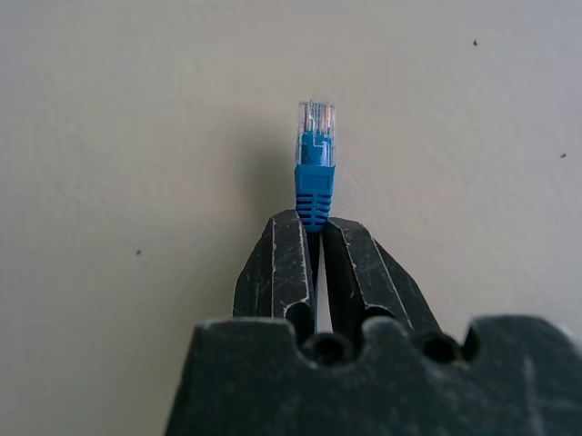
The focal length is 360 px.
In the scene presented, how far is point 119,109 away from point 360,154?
86 millimetres

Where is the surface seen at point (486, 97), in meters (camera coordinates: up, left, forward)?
(0.044, -0.073, 0.131)

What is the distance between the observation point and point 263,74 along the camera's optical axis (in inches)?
5.03

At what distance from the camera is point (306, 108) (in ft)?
0.355

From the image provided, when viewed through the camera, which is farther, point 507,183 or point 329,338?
point 507,183

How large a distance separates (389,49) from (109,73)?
0.103 m

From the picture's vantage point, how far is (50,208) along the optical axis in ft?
0.387

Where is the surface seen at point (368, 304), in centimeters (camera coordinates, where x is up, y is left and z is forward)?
(-1.5, -1.5, 6.4)

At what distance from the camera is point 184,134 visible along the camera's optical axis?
4.85 inches

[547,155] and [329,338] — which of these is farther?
[547,155]

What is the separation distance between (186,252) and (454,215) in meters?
0.089

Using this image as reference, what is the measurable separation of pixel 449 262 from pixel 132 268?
0.337ft

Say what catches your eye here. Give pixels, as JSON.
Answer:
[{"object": "blue cable", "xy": [315, 173]}]

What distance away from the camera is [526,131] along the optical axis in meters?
0.128

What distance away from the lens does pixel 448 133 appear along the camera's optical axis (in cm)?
12.7

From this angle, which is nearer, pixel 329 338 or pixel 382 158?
pixel 329 338

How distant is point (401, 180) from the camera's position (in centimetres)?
12.2

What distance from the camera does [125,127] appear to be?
0.407ft
